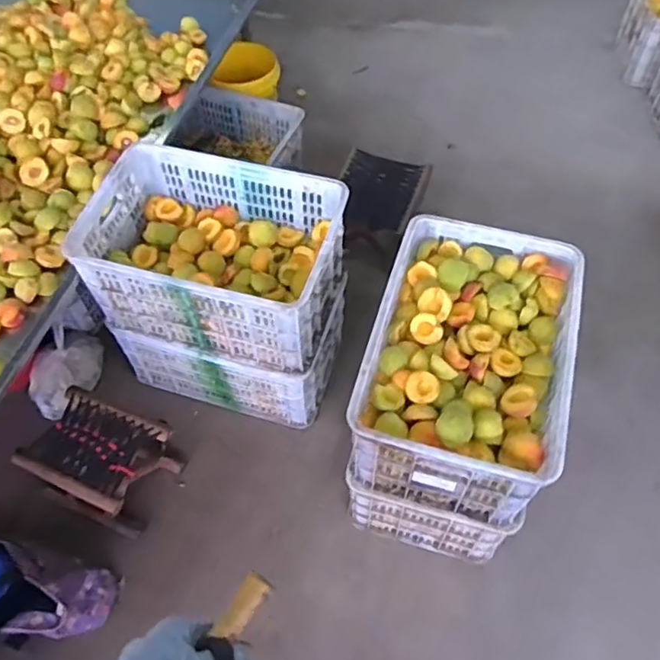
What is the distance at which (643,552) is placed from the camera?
1.355 m

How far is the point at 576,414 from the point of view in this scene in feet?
4.766

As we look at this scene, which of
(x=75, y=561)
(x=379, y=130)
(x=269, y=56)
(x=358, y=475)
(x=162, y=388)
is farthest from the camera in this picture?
(x=379, y=130)

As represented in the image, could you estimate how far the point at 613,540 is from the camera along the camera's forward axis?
1.372 metres

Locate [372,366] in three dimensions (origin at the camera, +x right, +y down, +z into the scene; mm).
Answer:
(77, 67, 1082)

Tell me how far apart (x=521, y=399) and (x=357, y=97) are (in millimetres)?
1689

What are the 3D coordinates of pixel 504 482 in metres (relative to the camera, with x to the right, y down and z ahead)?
(0.300, 0.260, 1.020)

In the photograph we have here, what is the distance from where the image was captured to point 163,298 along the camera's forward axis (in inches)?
50.85

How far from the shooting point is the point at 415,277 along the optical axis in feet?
4.131

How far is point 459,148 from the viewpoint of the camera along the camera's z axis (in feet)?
7.542

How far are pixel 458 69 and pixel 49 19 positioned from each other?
4.955 ft

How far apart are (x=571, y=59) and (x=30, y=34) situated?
208.3 centimetres

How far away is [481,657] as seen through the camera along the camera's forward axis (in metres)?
1.295

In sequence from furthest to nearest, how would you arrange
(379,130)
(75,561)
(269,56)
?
(379,130) > (269,56) > (75,561)

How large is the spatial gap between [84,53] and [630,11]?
6.769 feet

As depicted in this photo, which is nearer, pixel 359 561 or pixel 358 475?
pixel 358 475

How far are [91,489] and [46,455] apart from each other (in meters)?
0.120

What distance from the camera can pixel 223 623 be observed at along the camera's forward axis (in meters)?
0.512

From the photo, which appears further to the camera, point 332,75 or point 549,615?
point 332,75

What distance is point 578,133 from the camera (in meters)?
2.277

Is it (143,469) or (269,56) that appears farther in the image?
(269,56)

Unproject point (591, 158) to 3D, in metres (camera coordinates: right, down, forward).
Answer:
(0.975, -0.637, 2.228)

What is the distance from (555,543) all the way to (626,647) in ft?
0.797
